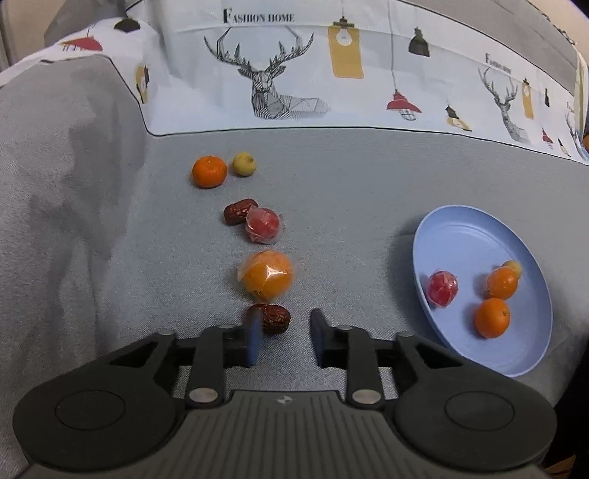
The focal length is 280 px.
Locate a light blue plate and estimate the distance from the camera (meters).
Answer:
(473, 237), 0.279 meters

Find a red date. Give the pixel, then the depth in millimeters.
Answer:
(274, 318), 194 millimeters

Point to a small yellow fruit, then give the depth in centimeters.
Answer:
[244, 164], 29.3 centimeters

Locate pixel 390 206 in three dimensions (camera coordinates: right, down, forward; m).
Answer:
(0.110, -0.038, 0.303)

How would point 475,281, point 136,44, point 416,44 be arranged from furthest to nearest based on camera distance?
point 416,44, point 136,44, point 475,281

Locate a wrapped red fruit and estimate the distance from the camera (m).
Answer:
(442,289), 0.213 m

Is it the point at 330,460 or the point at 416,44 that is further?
the point at 416,44

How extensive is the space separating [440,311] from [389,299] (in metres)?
0.053

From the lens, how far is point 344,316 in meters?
0.218

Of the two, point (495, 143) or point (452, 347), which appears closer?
point (452, 347)

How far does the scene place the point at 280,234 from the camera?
25.9 cm

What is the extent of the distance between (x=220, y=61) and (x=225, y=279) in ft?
1.251

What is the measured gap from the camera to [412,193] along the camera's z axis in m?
0.322

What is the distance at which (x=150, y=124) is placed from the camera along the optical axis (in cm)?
32.8

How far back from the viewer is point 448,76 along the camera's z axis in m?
0.465

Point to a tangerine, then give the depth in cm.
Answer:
(209,171), 27.6 cm

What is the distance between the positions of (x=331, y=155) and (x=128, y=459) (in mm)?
358

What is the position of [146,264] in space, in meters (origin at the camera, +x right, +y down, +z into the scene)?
(-0.134, 0.022, 0.225)

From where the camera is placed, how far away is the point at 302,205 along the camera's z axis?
0.289 metres

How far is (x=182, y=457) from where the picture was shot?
3.8 centimetres

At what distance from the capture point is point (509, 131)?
0.513 metres

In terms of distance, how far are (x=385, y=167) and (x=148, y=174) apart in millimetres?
300

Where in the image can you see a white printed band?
(295, 72)
